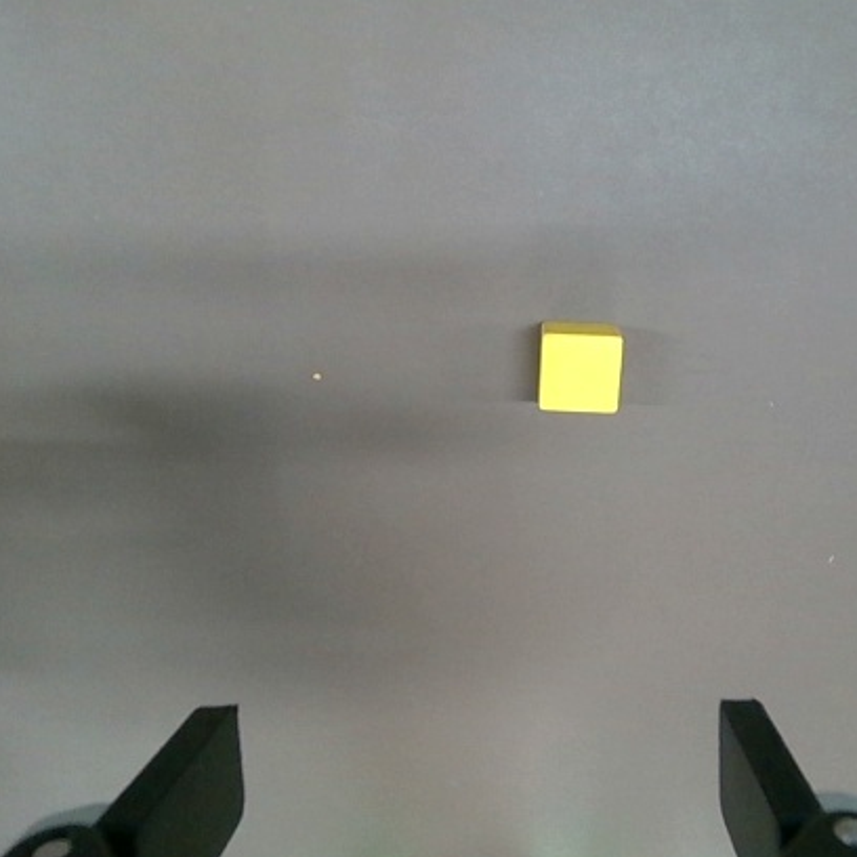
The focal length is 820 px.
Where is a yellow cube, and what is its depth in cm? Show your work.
Pixel: (578, 353)
Endpoints: (579, 412), (583, 324)
Apparent span = sqrt((583 - 579)^2 + (412 - 324)^2) = 88 px
Real span: about 5.5 cm
Distance from the camera = focal length * real span / apparent span = 820 * 5.5 / 88 = 51.2 cm
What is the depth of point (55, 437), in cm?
57.0
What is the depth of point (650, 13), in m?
0.487
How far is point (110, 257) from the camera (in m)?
0.532
